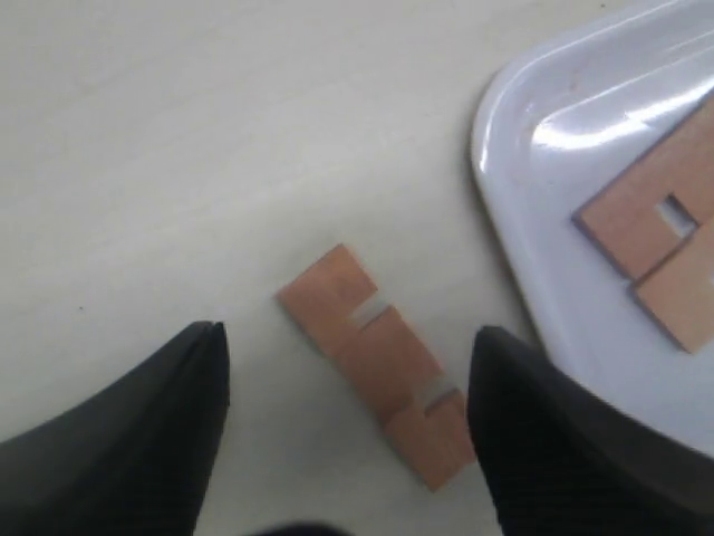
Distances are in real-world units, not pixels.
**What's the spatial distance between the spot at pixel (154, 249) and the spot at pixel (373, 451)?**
9.0 cm

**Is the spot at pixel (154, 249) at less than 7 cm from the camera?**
no

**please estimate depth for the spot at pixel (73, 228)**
16.8 cm

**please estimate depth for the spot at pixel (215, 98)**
16.7 cm

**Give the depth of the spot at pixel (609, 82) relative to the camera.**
16.3 cm

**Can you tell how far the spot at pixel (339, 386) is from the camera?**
16.7 cm

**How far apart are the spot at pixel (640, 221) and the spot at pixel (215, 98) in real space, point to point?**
13.0 cm

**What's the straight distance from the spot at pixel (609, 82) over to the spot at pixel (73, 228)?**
16.6 cm

